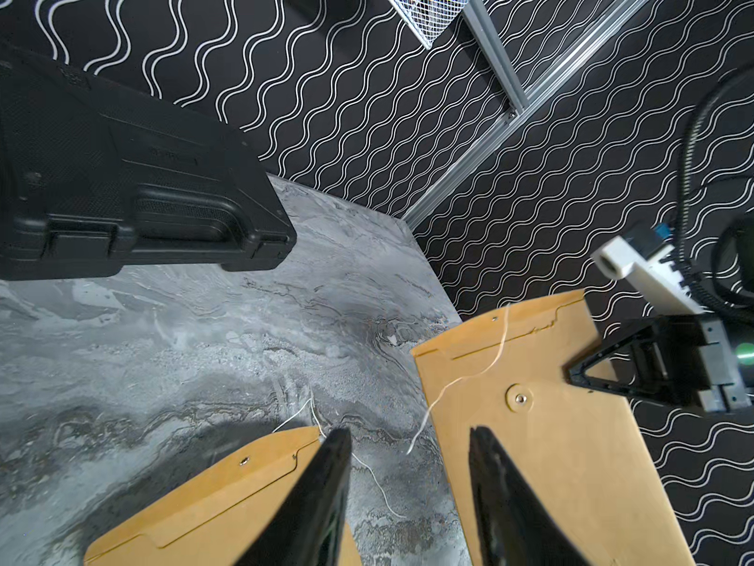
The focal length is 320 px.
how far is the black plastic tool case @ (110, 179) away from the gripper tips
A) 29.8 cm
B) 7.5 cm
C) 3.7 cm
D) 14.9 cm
A
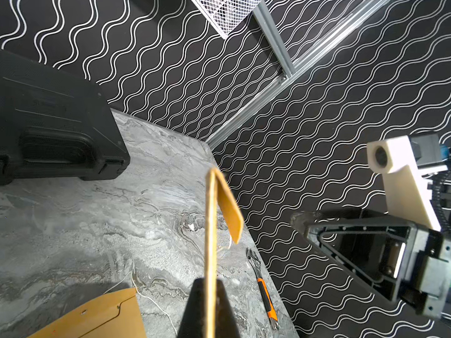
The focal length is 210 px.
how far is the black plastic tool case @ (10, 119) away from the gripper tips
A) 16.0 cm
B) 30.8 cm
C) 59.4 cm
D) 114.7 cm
B
